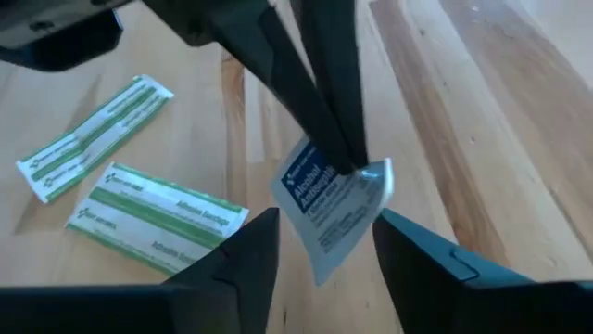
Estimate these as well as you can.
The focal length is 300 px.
Could you estimate how far the wooden table near column 482, row 139 is from the camera?

Approx. 5.6 inches.

What depth would a depth sensor at the camera report for the alcohol wipe packet near column 332, row 206?

Approx. 4.0 inches.

At what distance from the camera does pixel column 98, row 246 appear?

Approx. 5.6 inches.

Compute the depth of pixel column 556, row 261 in camera coordinates.

Approx. 4.4 inches.

How far back from the lens is pixel column 405, row 297?

Approx. 3.2 inches.

